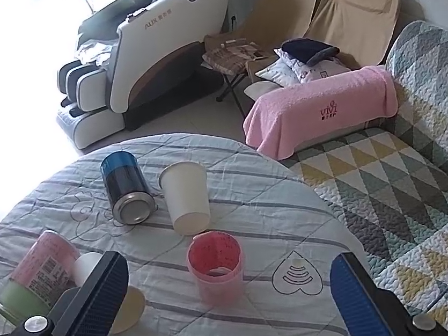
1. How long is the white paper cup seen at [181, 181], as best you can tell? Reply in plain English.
I make the white paper cup seen at [181, 181] about 10.7 cm.
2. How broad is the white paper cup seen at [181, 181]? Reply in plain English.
About 5.9 cm.
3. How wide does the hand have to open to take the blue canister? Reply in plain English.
6.1 cm wide.
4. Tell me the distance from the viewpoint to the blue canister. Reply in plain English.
Roughly 45.4 cm from the viewpoint.
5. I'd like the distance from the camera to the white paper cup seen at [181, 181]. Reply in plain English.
I'd estimate 46.6 cm.
